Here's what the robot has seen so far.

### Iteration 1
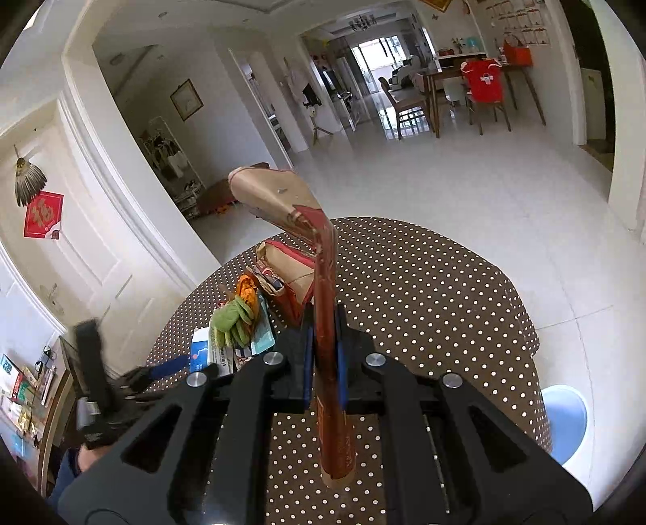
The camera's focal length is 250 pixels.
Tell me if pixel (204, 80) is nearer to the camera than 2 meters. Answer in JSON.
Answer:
{"answer": false}

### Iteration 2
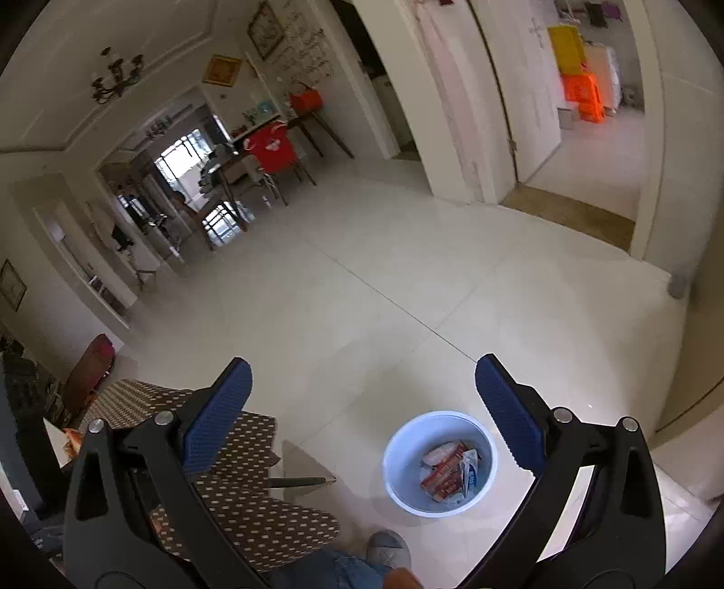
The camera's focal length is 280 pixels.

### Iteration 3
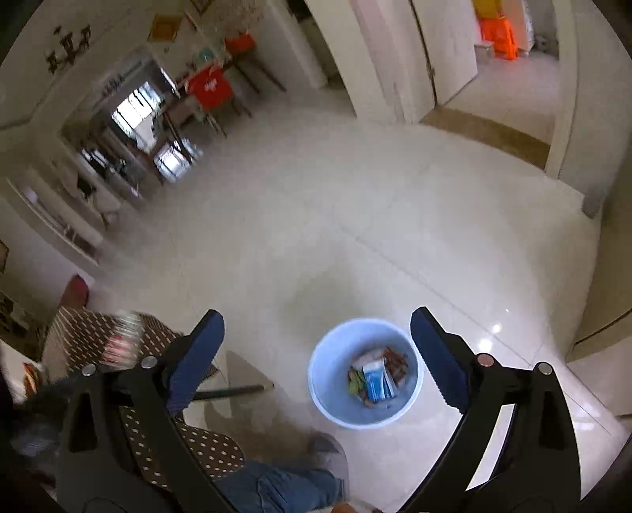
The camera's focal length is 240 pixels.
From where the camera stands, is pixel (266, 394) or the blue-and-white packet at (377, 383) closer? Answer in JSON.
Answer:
{"answer": "blue-and-white packet at (377, 383)"}
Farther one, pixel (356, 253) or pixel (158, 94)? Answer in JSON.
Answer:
{"answer": "pixel (158, 94)"}
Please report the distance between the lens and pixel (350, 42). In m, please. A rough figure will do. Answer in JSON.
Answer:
{"answer_m": 1.0}
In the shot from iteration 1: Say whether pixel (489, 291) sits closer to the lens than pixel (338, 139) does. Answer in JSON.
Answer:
{"answer": true}
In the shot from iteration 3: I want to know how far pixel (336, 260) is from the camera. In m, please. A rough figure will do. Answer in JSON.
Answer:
{"answer_m": 1.0}
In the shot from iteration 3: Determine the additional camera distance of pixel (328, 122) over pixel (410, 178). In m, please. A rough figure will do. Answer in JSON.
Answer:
{"answer_m": 0.6}
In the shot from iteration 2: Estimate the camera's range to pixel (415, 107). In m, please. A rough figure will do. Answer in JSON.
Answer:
{"answer_m": 1.3}
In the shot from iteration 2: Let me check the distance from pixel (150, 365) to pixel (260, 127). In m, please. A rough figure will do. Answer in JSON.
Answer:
{"answer_m": 3.6}
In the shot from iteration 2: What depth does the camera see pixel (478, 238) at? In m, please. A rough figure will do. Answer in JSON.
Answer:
{"answer_m": 1.3}
